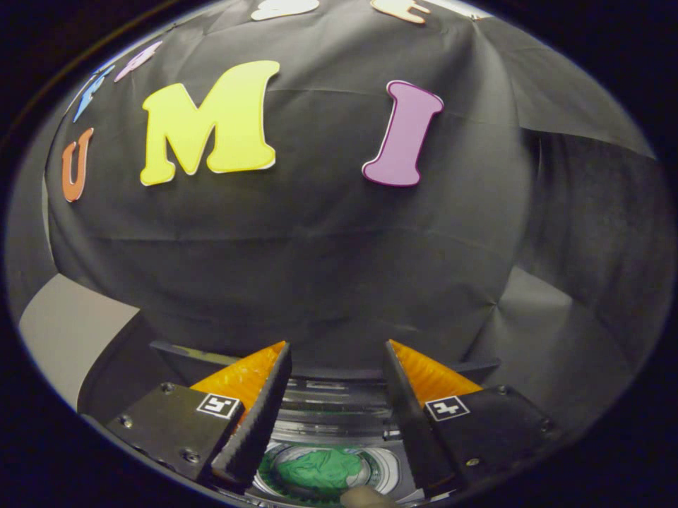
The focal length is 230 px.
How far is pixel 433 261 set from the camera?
1.795ft

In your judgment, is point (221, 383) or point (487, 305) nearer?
point (221, 383)

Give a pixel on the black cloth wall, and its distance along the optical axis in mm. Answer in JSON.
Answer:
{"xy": [323, 269], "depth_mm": 584}

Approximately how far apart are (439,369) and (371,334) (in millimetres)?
675

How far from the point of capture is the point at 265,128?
1.223 ft

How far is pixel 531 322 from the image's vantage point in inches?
14.43

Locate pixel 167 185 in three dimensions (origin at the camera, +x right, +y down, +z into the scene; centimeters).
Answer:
(-41.4, -19.2, 40.5)

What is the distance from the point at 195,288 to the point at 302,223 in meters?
0.41

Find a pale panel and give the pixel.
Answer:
(69, 331)

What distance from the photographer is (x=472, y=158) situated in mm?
410

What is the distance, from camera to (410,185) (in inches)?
18.85

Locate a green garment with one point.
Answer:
(320, 467)

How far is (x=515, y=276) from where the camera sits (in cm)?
43.9

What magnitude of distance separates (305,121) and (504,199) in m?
0.48

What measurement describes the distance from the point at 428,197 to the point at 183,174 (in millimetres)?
574

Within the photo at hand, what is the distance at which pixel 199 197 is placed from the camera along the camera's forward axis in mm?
439

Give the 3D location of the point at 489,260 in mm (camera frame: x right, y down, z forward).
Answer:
(369, 18, 472)

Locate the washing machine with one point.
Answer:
[379, 471]

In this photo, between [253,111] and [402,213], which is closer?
[253,111]

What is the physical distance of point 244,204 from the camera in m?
0.47

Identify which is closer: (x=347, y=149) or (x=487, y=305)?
(x=347, y=149)
